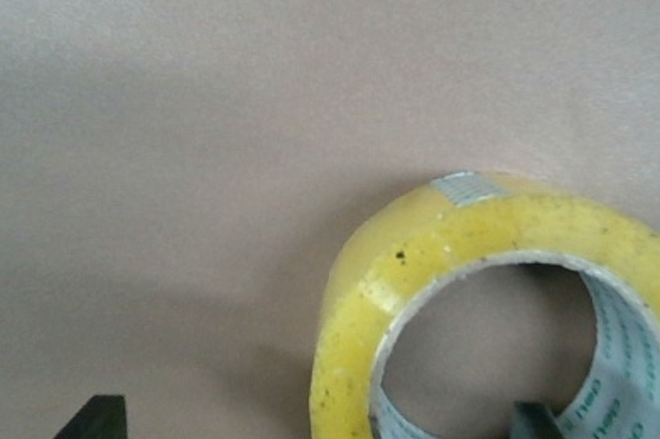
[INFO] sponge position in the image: not found
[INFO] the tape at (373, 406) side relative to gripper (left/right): right
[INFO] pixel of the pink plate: not visible
